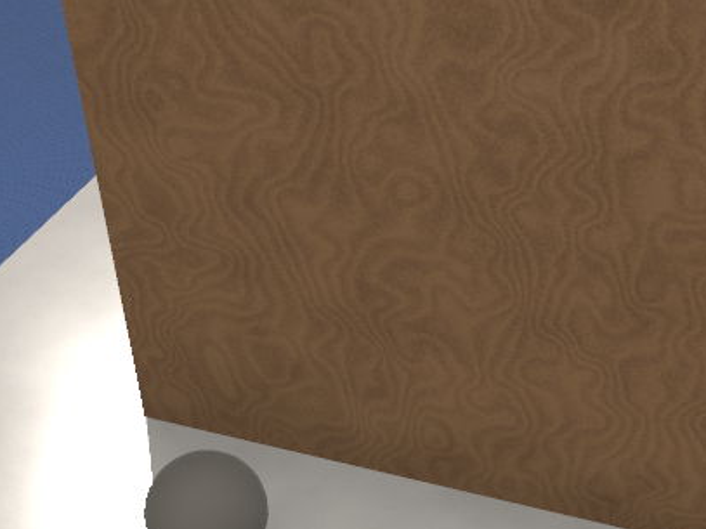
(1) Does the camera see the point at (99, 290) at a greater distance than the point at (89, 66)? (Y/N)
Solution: Y
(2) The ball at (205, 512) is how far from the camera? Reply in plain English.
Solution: Depth: 402 mm.
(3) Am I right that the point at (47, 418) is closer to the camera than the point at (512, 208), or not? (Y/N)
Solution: N
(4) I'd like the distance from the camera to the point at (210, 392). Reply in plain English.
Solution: The point at (210, 392) sits about 463 mm away.
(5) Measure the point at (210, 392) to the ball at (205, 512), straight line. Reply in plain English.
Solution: That's roughly 68 mm.
